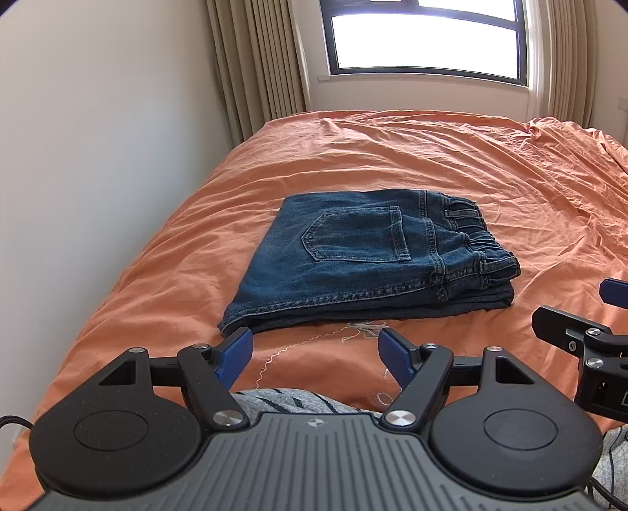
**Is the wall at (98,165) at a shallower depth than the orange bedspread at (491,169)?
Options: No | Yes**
No

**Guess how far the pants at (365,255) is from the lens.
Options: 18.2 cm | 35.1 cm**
35.1 cm

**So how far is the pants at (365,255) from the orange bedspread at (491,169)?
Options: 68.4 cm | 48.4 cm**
48.4 cm

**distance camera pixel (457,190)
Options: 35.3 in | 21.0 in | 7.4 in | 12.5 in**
21.0 in

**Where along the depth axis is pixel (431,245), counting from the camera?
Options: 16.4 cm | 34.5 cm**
34.5 cm

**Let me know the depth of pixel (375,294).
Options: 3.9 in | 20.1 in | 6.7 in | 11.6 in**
11.6 in

